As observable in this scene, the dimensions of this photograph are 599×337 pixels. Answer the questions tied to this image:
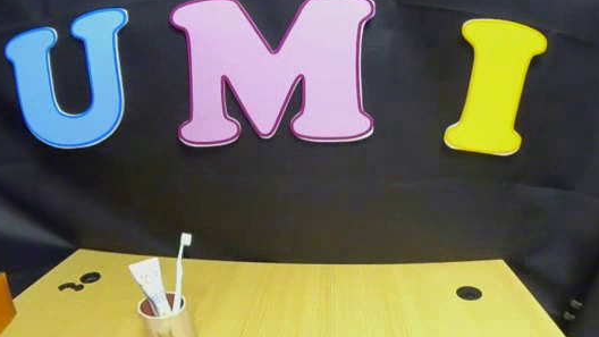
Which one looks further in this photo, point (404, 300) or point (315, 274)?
point (315, 274)

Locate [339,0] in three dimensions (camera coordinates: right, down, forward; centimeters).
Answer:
(6.6, -32.9, 56.4)

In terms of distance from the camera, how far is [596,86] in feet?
1.836

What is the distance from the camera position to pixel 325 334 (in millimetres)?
576

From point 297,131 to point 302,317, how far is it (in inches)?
15.51

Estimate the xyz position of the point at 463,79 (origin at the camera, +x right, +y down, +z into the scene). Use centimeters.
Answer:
(29.6, -18.8, 59.9)

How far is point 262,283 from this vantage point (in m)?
0.755

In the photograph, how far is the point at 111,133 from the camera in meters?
0.674

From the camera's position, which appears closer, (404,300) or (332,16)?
(332,16)

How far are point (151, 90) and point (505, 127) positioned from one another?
0.684 m

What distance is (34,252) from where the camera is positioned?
2.712 ft

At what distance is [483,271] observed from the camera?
0.739 meters

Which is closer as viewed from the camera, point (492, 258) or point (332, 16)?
point (332, 16)

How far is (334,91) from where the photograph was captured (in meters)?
0.627

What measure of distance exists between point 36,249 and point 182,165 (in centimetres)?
59.9

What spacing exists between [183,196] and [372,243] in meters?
0.422

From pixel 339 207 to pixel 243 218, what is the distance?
0.673 ft

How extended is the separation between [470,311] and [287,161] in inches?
19.20

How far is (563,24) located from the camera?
1.722ft

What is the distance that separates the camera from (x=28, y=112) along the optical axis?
24.93 inches

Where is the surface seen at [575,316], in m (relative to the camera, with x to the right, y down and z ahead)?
(0.727, 0.426, 0.678)
